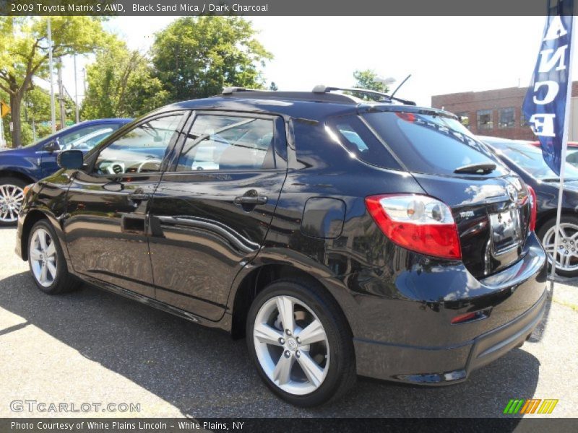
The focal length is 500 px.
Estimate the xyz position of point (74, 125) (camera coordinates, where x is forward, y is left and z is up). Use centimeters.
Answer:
(836, 356, 151)

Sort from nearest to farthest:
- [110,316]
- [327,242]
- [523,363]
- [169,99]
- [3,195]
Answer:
[327,242]
[523,363]
[110,316]
[3,195]
[169,99]

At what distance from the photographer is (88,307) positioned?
434 cm

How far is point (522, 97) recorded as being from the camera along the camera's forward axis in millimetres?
52562

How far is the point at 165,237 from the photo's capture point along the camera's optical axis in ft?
10.9

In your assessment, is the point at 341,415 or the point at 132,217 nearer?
the point at 341,415

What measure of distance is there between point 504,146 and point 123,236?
4.94 m

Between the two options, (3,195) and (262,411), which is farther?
(3,195)

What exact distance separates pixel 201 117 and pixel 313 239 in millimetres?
1354

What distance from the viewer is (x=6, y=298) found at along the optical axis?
4.57 m

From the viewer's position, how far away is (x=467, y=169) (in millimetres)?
2717

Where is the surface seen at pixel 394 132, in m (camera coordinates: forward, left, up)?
(2.71, -0.57, 0.45)

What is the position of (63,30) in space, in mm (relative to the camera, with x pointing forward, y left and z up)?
(25484, 11408, 9430)

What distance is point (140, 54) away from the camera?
3847 centimetres

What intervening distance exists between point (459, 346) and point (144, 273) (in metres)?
2.19

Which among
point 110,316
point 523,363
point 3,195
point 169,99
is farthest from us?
point 169,99

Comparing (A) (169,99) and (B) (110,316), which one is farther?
(A) (169,99)

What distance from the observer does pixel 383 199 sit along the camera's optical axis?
239cm

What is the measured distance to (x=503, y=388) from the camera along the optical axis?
302 centimetres

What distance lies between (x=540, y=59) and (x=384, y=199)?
11.9 feet

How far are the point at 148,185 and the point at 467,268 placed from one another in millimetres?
2179

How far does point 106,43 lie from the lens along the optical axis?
27.4 metres

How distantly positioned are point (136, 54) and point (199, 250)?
38827mm
